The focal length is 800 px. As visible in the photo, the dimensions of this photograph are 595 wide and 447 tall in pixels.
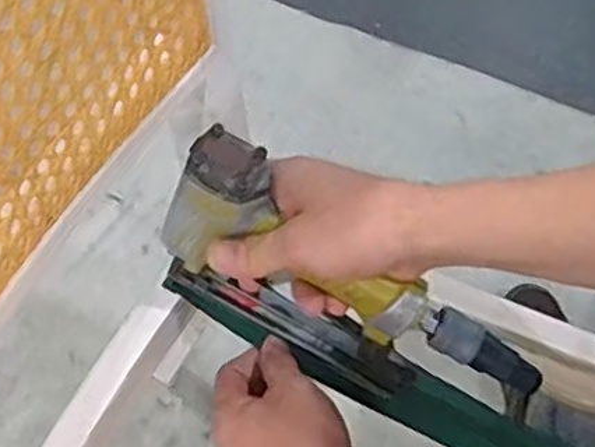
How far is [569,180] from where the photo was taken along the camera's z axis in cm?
42.7

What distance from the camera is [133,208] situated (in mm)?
1141

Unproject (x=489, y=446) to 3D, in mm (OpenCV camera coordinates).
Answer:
(130, 150, 579)

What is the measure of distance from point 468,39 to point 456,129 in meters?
0.179

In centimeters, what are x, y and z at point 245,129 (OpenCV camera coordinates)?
(-7.7, -13.9, 116.7)

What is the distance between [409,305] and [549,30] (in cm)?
96.3

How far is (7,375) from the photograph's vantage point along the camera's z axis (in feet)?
3.195

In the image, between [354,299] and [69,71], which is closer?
[69,71]

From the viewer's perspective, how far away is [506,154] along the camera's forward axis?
4.044 ft

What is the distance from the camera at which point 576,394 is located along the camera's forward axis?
602mm

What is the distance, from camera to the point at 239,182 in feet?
1.566

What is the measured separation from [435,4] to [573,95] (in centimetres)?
27.0

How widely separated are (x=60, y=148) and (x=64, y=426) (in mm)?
239

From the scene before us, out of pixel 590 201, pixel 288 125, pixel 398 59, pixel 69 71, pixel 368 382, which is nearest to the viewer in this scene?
pixel 69 71

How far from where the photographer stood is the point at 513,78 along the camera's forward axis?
1.331 m

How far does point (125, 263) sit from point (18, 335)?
0.523 ft

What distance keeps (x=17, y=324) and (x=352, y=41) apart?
26.65 inches

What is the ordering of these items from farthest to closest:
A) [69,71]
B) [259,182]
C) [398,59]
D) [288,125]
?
[398,59] → [288,125] → [259,182] → [69,71]

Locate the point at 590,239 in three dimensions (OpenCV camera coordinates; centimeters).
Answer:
(14.8, 0.7, 42.3)

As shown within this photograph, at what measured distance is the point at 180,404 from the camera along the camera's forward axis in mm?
989

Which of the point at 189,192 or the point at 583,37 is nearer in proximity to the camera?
the point at 189,192

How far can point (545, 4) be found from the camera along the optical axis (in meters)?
1.341

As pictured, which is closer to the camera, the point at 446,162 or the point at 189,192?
the point at 189,192
